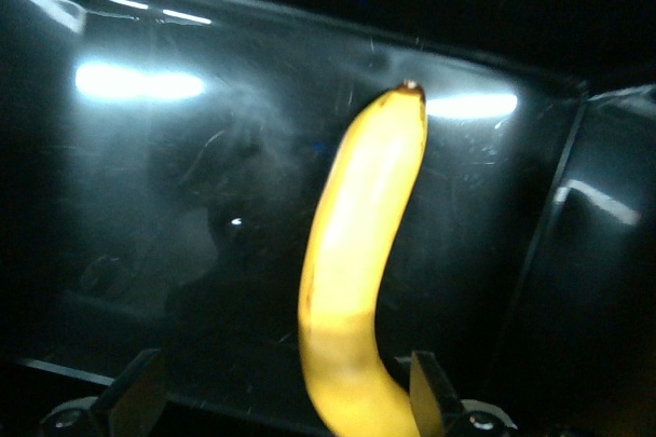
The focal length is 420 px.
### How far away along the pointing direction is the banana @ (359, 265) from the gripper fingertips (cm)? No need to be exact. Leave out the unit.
2

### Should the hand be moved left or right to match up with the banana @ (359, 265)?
right

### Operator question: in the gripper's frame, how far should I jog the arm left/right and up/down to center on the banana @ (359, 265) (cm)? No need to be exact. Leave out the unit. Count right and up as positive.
[3, 4]

